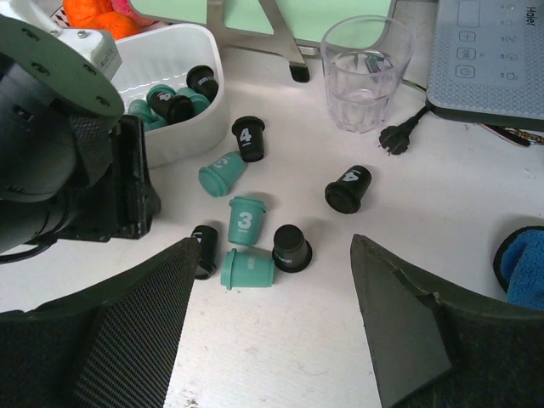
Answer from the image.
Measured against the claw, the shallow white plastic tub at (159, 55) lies left.
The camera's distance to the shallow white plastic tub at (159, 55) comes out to 414 mm.
